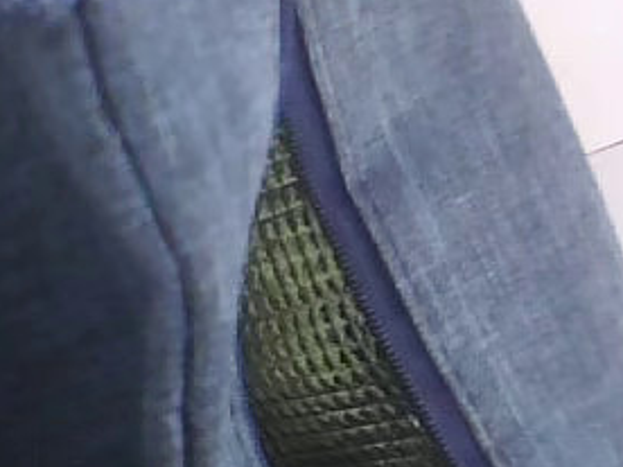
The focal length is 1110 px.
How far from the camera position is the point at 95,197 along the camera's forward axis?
3.86 inches

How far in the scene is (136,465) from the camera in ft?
0.346

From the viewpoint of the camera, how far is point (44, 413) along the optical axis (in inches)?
4.21

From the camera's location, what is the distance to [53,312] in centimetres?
10.4

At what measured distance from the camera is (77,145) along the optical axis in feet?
0.319

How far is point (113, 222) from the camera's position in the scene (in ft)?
0.322

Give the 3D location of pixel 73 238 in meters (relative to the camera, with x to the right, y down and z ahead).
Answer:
(-0.022, 0.000, 0.101)

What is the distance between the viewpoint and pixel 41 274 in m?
0.103

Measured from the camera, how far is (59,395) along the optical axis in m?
0.106

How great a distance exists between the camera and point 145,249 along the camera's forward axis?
3.87 inches
